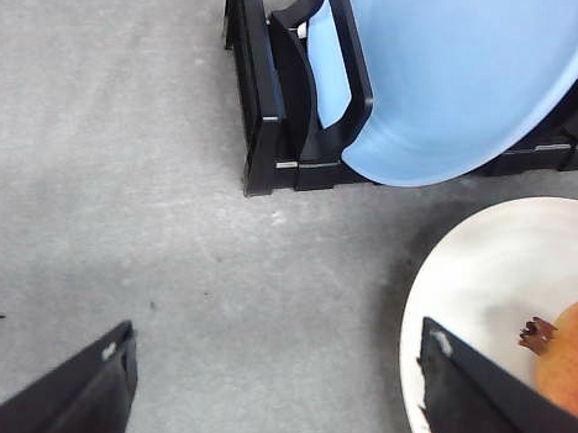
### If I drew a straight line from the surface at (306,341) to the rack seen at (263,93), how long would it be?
0.133 meters.

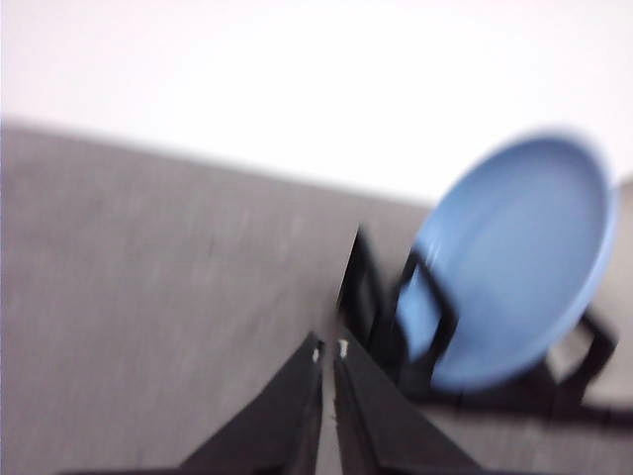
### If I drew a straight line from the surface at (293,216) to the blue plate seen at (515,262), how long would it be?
0.279 meters.

